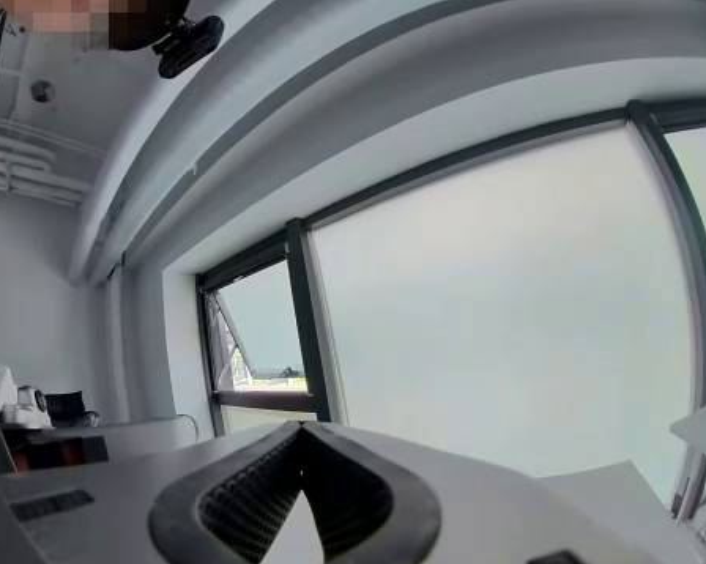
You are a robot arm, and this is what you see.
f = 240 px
Please report the distance between the lens and the surface at [117, 156].
[1] 56.5 cm [2] 107.7 cm
[1] 56.5 cm
Pick the nearer of the surface at [415, 133] and the surface at [487, 262].
[1] the surface at [487, 262] [2] the surface at [415, 133]
[2] the surface at [415, 133]
Order the surface at [267, 129] and the surface at [144, 391] by distance to the camera: which is closest?
[1] the surface at [267, 129] [2] the surface at [144, 391]
[1] the surface at [267, 129]
Distance of the surface at [137, 382] from the lens?
[1] 255.6 cm [2] 128.4 cm
[2] 128.4 cm
Guess how far the surface at [396, 290] is from the lens.
[1] 97.9 cm [2] 639.2 cm [3] 182.9 cm [4] 341.9 cm
[1] 97.9 cm
How far are the surface at [117, 156] and the surface at [137, 382] from each other?
[1] 168.0 cm [2] 97.7 cm
[1] 168.0 cm
Find the real distance, not the image one, between the surface at [487, 262] and the surface at [396, 290].
[1] 36.1 cm [2] 74.7 cm
[1] 36.1 cm
